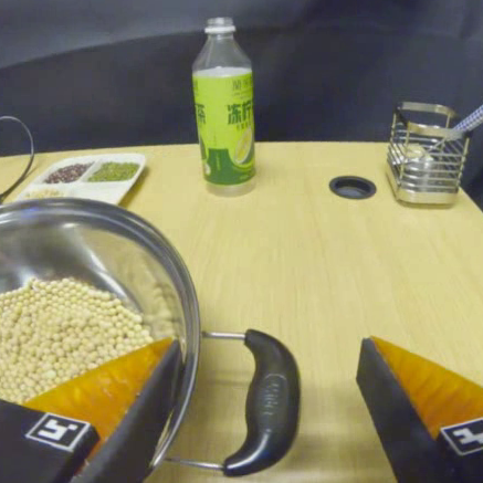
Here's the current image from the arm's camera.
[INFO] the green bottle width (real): 5.9 centimetres.
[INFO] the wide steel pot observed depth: 23.6 centimetres.
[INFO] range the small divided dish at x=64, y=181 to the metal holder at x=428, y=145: 45.3 centimetres.
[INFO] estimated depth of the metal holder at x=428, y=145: 34.8 centimetres.
